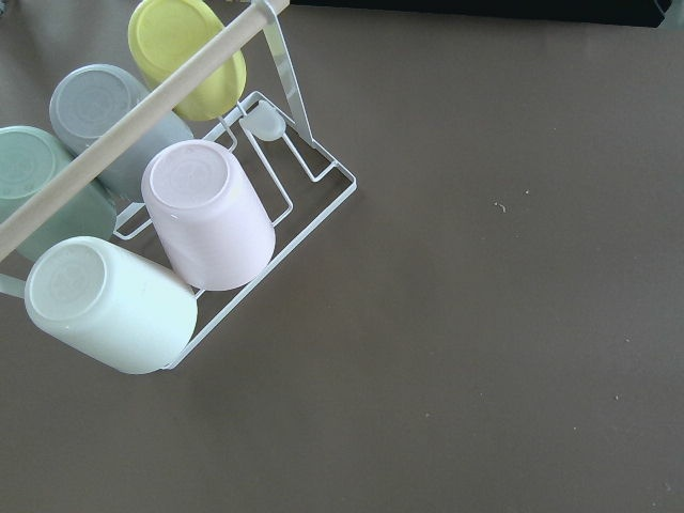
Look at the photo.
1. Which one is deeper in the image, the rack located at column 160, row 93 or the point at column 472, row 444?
The point at column 472, row 444
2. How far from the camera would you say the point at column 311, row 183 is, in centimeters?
About 44.2 cm
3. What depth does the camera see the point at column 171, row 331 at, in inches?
About 12.2 in
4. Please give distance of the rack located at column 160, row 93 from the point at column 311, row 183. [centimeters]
About 18.3 cm
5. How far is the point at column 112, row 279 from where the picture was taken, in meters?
About 0.265 m
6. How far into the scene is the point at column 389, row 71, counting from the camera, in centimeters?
About 46.7 cm
